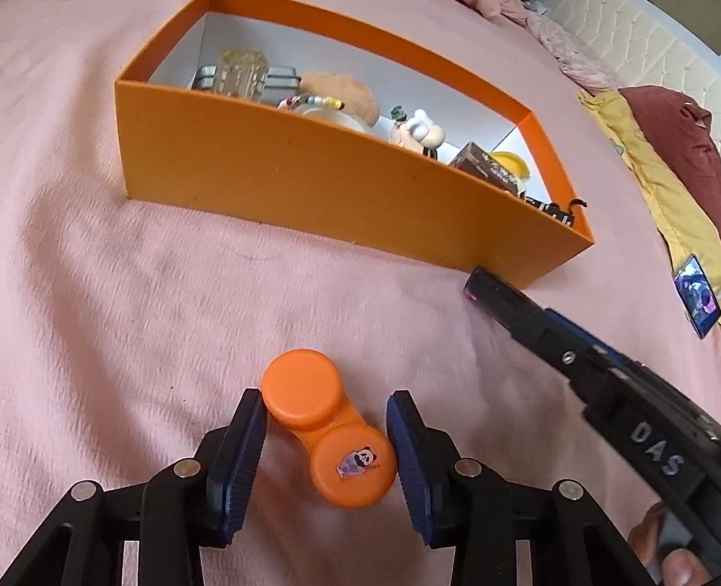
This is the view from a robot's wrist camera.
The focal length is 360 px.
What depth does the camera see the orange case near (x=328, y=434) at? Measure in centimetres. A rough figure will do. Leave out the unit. 10
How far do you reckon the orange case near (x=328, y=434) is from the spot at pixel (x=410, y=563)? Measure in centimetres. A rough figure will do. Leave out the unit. 8
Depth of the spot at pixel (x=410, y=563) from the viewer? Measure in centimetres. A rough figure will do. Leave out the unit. 12
